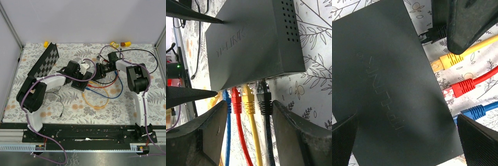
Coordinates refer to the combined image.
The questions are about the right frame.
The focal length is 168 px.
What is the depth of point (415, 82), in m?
0.150
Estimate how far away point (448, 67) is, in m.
0.159
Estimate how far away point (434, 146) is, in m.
0.156
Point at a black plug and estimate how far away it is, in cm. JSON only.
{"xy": [431, 35], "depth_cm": 15.7}
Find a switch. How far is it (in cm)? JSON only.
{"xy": [376, 89], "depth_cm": 15.0}
